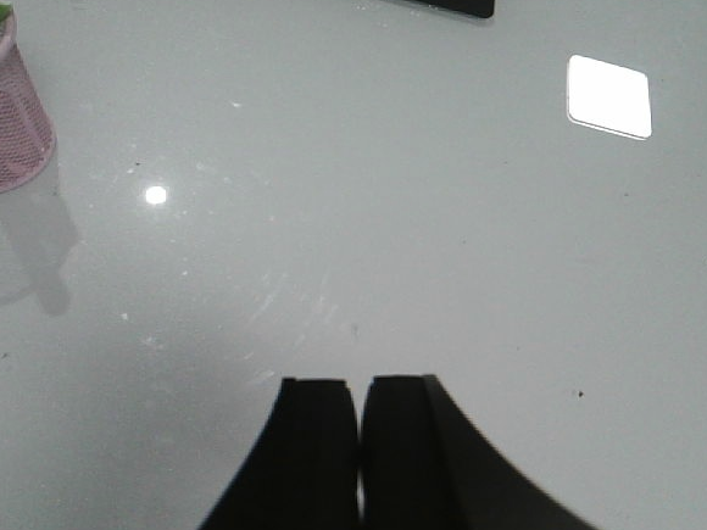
Range to the surface at x=167, y=351? No need to be exact. Spell it out.
=> three hundred fifty-three millimetres
I'd like the distance from the camera to the surface at x=11, y=340. No need to be exact. Spell it out.
=> three hundred forty millimetres
What's the camera depth reading for the surface at x=505, y=171? No need to be exact. Spell it out.
=> four hundred sixty millimetres
How far from the camera would you say the surface at x=616, y=508 is? No need to be exact. Spell it out.
=> three hundred sixty-one millimetres
Can you tell me whether the surface at x=490, y=21 or the surface at x=518, y=358 is closer to the camera?
=> the surface at x=518, y=358
In this picture, how far from the camera is the surface at x=460, y=386? No need to be exact. Spell it out.
=> three hundred seventy-seven millimetres
